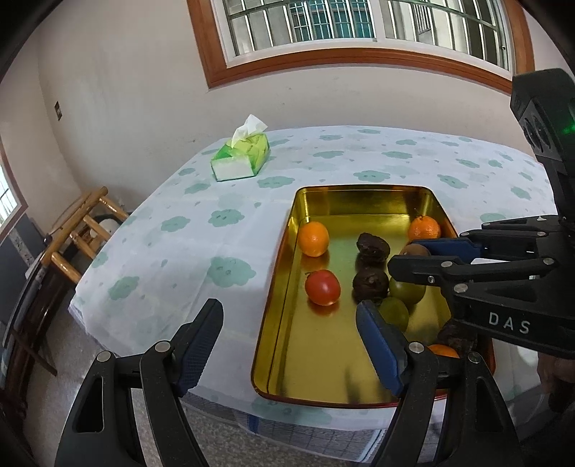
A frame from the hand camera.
**the red tomato at (322, 284), width
Give it in cm. Digits only.**
3.0

**Quick check: width of the orange citrus fruit at (312, 235)? Give it in cm. Digits only.**
3.4

**Please give distance of the gold metal tray at (310, 359) from the red tomato at (322, 284). Give it in cm. Digits only.**
6.6

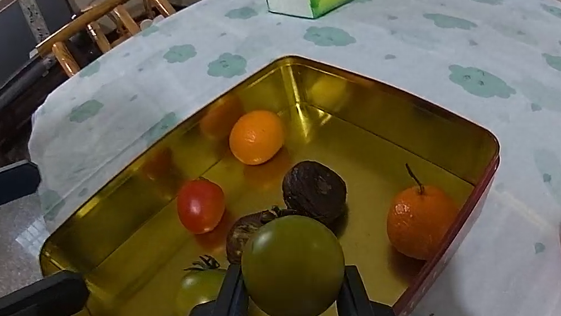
**the orange at (257, 134), width
Give it in cm. Digits only.**
4.0

**Please give distance of the orange at (257, 134) from the red tomato at (198, 202). Give it in cm. Digits only.**
6.1

